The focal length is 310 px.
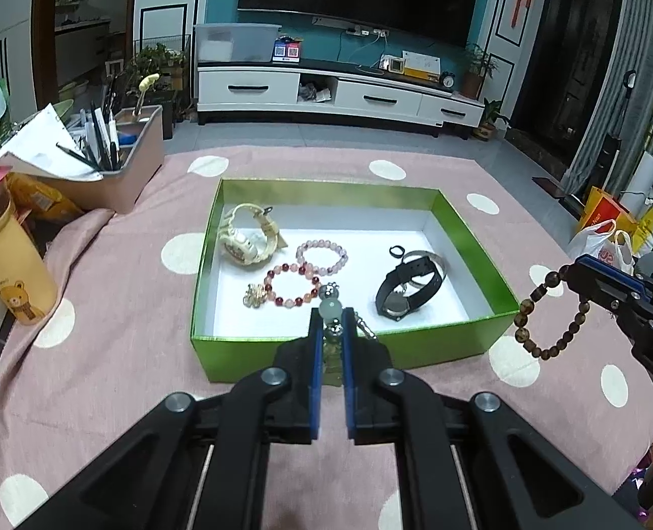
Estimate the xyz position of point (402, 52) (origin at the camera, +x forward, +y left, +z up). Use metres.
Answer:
(1.787, -0.548, 1.506)

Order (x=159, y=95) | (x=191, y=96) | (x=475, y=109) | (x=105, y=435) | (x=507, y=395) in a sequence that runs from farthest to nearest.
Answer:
(x=475, y=109) > (x=191, y=96) > (x=159, y=95) > (x=507, y=395) > (x=105, y=435)

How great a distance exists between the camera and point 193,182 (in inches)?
17.05

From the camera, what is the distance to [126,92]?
1358mm

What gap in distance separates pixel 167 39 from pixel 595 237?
7.979 feet

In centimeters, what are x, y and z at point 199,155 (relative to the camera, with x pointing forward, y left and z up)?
(48.3, 22.2, 18.6)

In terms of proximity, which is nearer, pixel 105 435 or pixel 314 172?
pixel 105 435

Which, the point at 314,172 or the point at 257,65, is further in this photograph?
the point at 257,65

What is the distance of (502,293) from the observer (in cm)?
26.6

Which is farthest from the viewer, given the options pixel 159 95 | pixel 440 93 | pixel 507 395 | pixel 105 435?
pixel 440 93

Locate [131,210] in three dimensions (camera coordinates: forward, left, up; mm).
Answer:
(370, 275, 70)

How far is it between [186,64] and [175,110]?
305mm

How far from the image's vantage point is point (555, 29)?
5.278 ft

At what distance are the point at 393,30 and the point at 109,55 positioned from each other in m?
3.092

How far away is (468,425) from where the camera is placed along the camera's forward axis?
0.067 m

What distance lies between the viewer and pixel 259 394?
74mm

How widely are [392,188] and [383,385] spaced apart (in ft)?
1.049

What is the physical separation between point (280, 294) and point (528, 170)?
248.0 cm

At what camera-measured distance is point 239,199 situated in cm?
34.2

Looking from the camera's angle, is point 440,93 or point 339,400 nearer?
point 339,400

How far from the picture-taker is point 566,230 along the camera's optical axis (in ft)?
4.625

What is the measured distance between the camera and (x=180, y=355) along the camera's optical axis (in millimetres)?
246

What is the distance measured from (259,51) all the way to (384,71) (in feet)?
2.853
